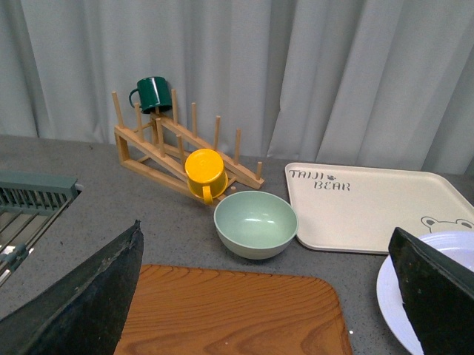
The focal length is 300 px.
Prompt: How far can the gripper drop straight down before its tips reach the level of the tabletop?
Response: The tips are 29.3cm up.

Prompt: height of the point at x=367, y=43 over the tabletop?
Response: Its height is 28.6cm.

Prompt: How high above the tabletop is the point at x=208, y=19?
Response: It's 30.7cm up.

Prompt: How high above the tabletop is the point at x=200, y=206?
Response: Its height is 0.0cm.

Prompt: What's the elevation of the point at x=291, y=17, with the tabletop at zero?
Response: Its height is 32.0cm.

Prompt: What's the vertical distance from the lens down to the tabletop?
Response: It's 36.4cm up.

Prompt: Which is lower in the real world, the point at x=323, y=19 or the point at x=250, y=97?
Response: The point at x=250, y=97 is lower.

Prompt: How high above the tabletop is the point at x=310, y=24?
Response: Its height is 31.1cm.

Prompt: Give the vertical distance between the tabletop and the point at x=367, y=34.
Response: Its height is 30.3cm.

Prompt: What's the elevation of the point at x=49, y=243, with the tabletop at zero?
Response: Its height is 0.0cm.

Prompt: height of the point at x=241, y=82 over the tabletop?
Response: Its height is 18.9cm.

